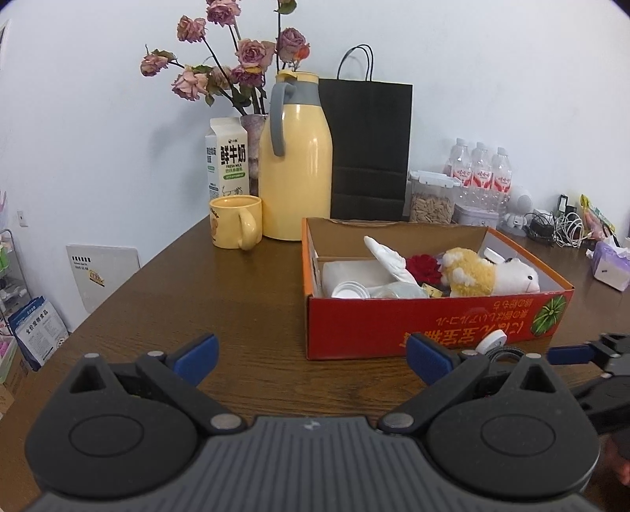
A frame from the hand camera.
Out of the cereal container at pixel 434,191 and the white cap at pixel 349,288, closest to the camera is the white cap.
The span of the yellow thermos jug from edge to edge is 13.3 centimeters.
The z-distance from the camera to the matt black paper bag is 56.7 centimeters.
